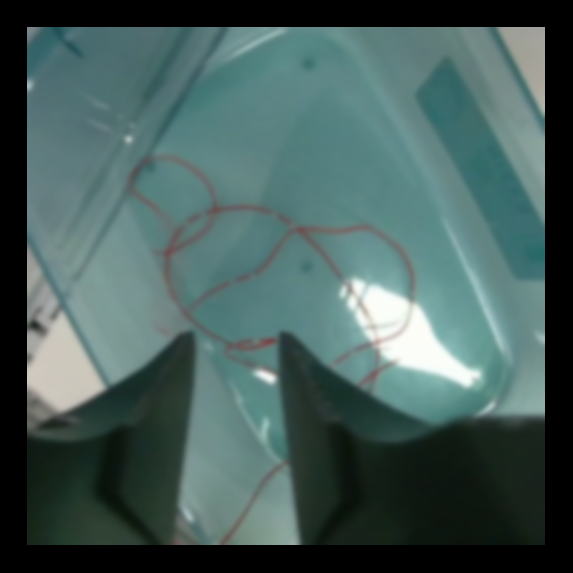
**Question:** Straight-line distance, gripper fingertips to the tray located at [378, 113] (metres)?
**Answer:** about 0.20 metres

